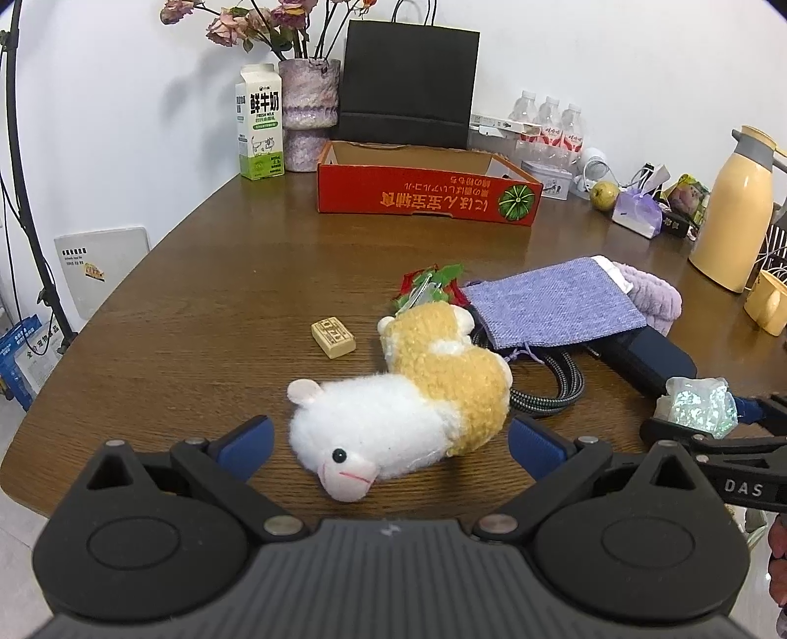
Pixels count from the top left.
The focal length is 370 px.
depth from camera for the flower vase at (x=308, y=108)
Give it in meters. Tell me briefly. The flower vase at (x=308, y=108) sits 0.598 meters from the camera.
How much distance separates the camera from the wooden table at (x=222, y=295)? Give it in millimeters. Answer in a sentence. Measured from the camera, the wooden table at (x=222, y=295) is 316 millimeters away.
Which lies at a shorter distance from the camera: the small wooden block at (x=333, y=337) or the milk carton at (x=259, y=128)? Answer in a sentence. From the camera's viewpoint, the closer of the small wooden block at (x=333, y=337) and the milk carton at (x=259, y=128) is the small wooden block.
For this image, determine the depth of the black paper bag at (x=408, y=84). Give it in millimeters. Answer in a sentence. The distance between the lens and the black paper bag at (x=408, y=84) is 590 millimeters.
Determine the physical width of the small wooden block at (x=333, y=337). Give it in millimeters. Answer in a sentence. A grasp on the small wooden block at (x=333, y=337) requires a jaw opening of about 23 millimeters.
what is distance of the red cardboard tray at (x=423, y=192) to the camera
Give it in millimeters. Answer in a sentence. The red cardboard tray at (x=423, y=192) lies at roughly 482 millimeters from the camera.
